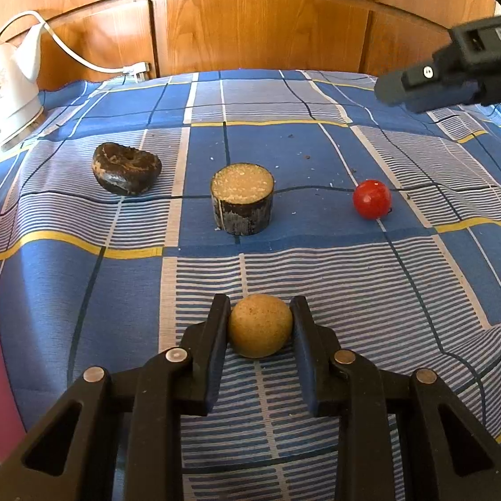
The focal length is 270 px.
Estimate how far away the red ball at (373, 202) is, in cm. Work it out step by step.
Physical size ≈ 2.6 cm
Edges: (363, 180), (380, 218)
Size in the image = √((380 - 363)² + (218 - 180)²) = 42 px
Distance = focal length × physical size / size in the image = 270 × 2.6 / 42 = 16.7 cm
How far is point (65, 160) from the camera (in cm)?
19.8
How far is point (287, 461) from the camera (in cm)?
7.4
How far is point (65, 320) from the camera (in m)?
0.096
